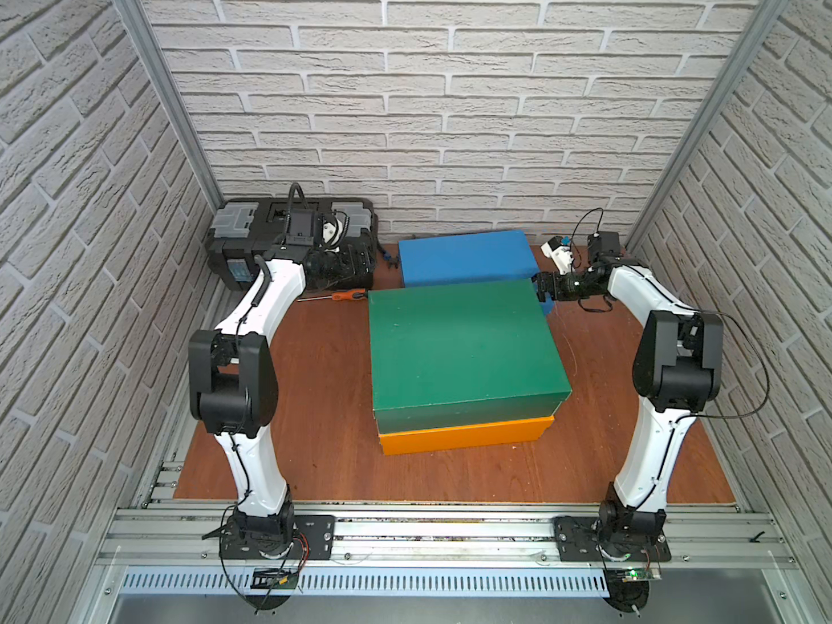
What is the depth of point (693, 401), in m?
0.574
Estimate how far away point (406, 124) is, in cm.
97.8
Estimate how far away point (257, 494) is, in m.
0.611
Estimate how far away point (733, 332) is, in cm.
86.9
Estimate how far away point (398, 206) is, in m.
1.170
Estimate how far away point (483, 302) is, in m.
0.810
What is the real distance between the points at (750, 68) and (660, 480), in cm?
82.4
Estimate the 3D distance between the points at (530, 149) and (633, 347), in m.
0.554
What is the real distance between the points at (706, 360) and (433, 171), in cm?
74.5
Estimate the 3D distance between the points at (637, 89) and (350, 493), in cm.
105.0
